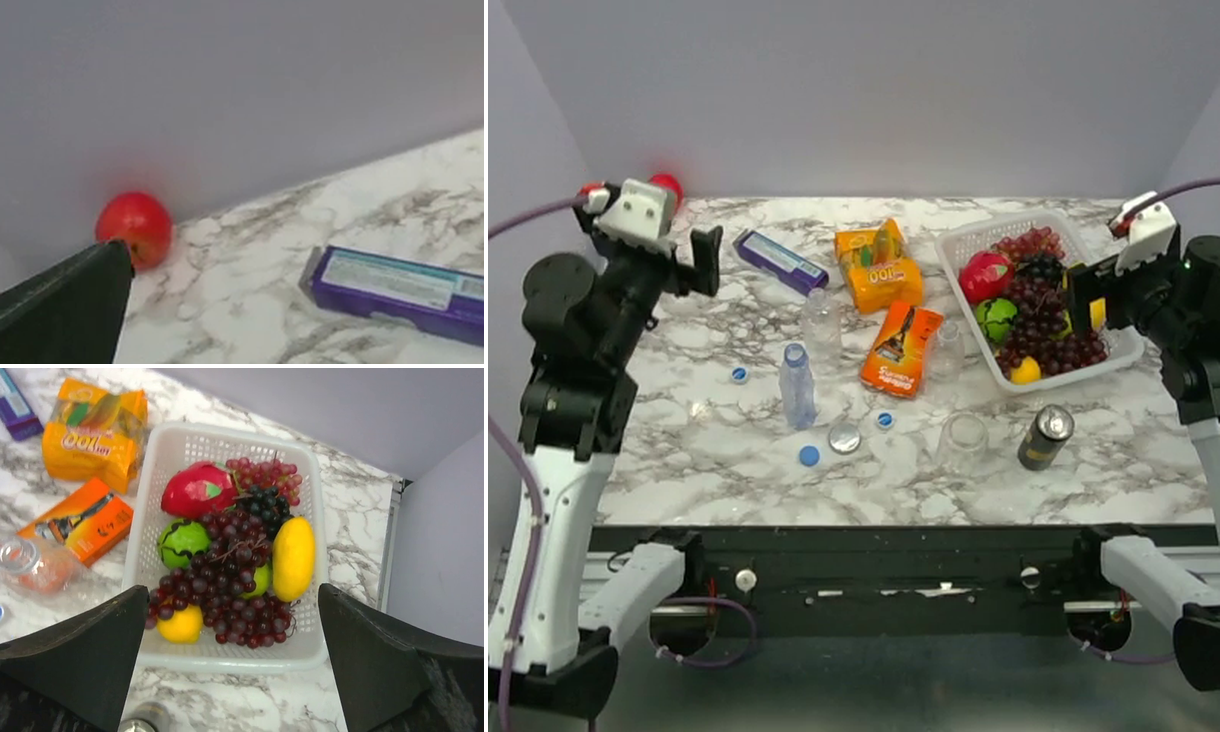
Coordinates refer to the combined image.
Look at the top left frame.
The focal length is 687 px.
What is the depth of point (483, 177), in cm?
73.8
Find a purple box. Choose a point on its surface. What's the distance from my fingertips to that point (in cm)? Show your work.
Where the fingertips would meet: at (315, 257), depth ≈ 14.9 cm
Purple box: at (409, 293), depth ≈ 61.0 cm
Ahead = object depth − fingertip depth = 61.0 − 14.9 = 46.1 cm
Right of the fingertips ≈ 6.3 cm
Down from the fingertips ≈ 9.0 cm
Distance = √(ahead² + right² + down²) = √(46.1² + 6.3² + 9.0²) = 47.4 cm
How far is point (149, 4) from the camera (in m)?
0.589
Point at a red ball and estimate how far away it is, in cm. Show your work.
Position in the image: (133, 223)
Edge pixels: (107, 204), (170, 251)
Apparent span = √((170 − 107)² + (251 − 204)²) = 79 px
True span ≈ 8.1 cm
Depth = focal length × true span / apparent span = 687 × 8.1 / 79 = 70.4 cm
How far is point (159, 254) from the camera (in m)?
0.722
